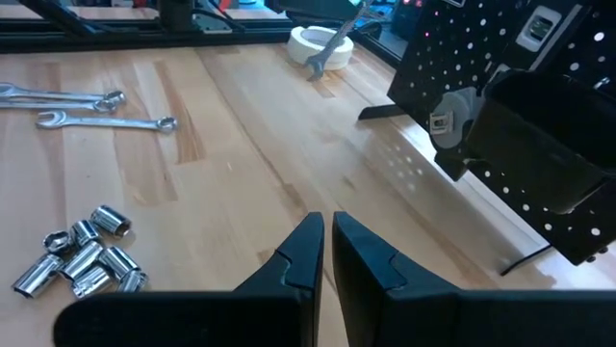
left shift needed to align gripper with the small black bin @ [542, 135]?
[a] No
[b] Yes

a

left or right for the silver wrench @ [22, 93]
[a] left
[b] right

a

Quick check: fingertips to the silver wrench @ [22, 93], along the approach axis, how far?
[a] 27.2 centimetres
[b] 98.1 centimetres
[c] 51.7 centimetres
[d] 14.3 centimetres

a

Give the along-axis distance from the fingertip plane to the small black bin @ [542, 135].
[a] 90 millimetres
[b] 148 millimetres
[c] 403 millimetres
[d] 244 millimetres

a

